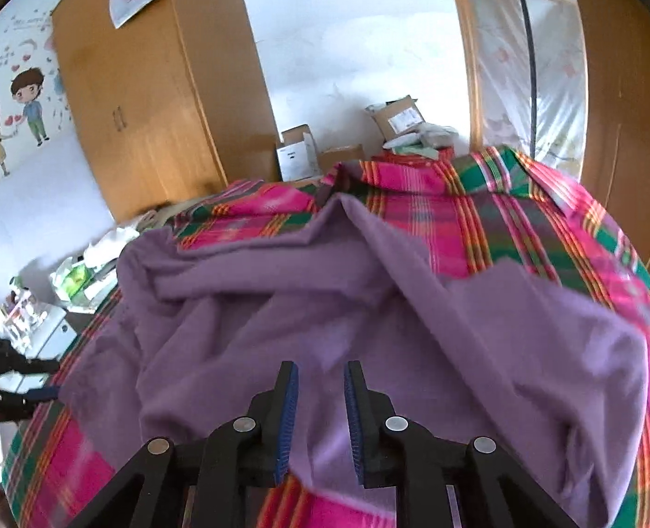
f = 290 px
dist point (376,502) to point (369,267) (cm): 18.1
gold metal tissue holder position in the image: Not visible.
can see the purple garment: Y.
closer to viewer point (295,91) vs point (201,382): point (201,382)
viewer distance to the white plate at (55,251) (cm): White plate not found.
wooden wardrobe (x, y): (139,96)
